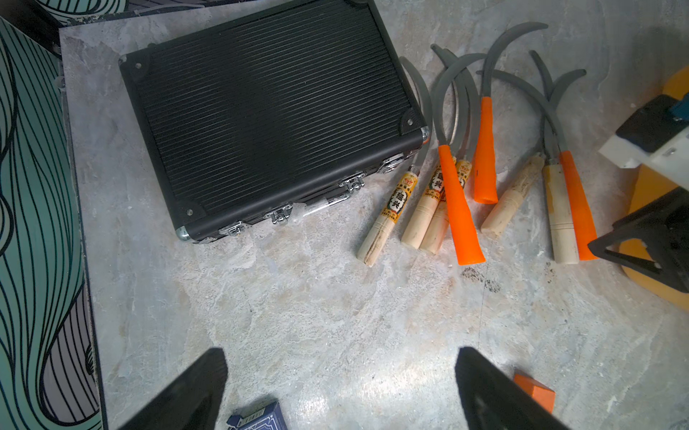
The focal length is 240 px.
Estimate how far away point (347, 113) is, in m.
0.272
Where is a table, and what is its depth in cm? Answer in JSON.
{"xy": [335, 316], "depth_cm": 30.9}
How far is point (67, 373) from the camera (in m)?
0.294
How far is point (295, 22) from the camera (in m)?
0.279
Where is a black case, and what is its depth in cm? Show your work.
Pixel: (268, 112)
Opposite edges: (149, 155), (402, 71)
Size in pixels = √((402 - 149)² + (155 - 71)²) = 267 px
True size ≈ 29.1 cm
Depth = focal length × true size / size in pixels = 240 × 29.1 / 267 = 26.2 cm
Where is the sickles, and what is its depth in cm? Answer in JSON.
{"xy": [462, 208], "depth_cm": 28.8}
